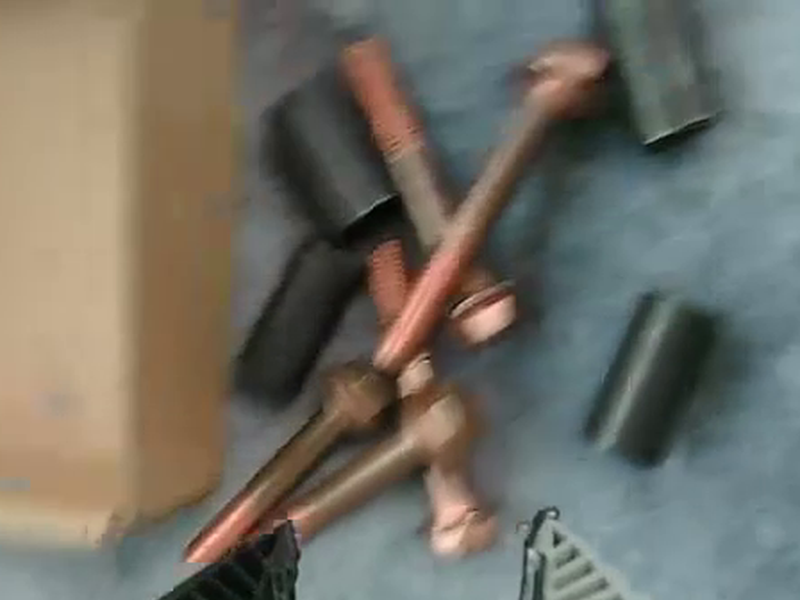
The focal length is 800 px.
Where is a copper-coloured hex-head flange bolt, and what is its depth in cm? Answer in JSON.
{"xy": [568, 70], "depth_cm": 16.7}
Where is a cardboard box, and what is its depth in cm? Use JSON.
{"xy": [6, 165], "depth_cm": 23.1}
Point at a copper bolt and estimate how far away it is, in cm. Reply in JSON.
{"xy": [481, 313], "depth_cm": 18.0}
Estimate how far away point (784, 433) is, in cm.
17.5
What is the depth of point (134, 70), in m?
0.17
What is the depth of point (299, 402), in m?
0.21
